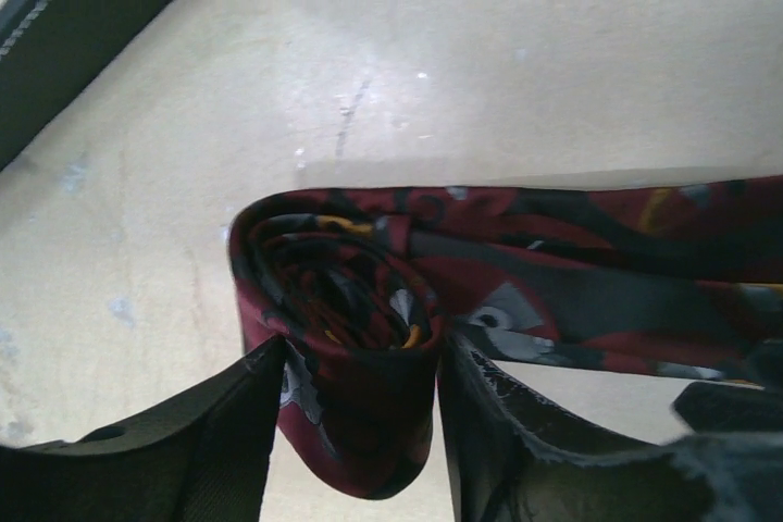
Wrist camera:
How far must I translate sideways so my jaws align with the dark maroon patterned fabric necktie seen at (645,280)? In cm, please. Right by 8.8 centimetres.
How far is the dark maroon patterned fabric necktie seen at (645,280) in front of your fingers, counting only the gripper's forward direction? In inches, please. About 0.6 inches.
